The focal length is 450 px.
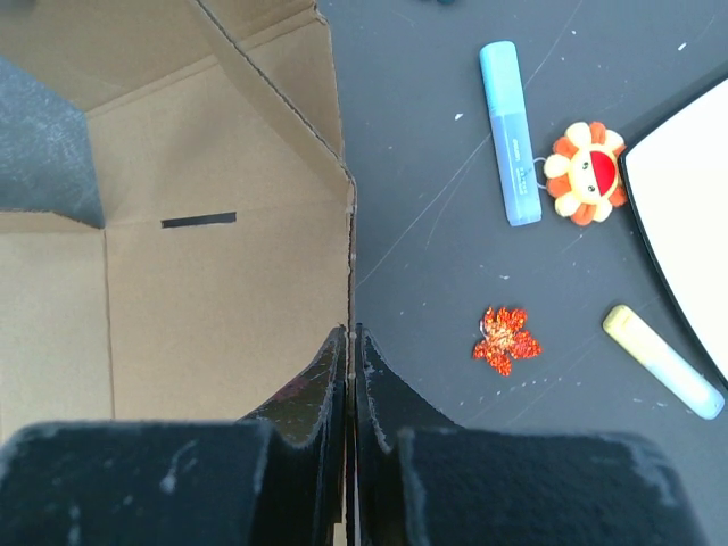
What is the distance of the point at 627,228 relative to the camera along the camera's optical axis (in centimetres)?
32.3

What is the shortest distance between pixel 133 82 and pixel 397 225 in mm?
166

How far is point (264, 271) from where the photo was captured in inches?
7.21

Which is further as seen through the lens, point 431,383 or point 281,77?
point 431,383

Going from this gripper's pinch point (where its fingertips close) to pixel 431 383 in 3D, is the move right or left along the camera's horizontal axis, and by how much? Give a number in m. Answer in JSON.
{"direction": "right", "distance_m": 0.049}

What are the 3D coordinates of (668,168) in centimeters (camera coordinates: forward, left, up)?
(30.6, -21.1, 7.5)

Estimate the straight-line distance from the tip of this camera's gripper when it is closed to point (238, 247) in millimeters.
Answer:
73

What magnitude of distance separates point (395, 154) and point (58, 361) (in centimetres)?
23.5

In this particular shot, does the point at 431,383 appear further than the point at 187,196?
Yes

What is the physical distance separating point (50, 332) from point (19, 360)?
22mm

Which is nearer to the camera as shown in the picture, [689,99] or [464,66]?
[464,66]

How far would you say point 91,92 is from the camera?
9.11 inches

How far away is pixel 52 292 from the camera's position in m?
0.249

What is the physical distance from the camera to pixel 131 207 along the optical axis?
23.6 cm

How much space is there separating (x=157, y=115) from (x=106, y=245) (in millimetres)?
85

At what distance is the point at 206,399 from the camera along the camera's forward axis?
0.686 ft

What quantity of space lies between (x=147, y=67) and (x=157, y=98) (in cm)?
1.4

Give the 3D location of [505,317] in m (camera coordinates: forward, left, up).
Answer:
(0.303, -0.096, -0.028)

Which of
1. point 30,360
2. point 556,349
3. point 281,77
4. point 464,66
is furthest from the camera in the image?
point 556,349

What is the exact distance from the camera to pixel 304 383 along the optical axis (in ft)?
0.315

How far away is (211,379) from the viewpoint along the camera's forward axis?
0.676 ft

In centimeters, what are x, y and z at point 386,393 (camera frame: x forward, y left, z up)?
(9.1, -0.5, -2.4)

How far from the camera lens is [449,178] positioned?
296 mm

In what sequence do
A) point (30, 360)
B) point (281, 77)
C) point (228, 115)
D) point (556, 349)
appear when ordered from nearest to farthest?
point (281, 77) < point (228, 115) < point (30, 360) < point (556, 349)

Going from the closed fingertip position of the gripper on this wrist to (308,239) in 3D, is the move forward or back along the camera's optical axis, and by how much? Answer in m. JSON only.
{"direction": "forward", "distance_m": 0.021}

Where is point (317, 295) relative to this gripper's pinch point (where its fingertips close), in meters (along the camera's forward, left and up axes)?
(0.019, 0.014, 0.013)

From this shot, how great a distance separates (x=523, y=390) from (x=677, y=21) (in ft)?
0.959
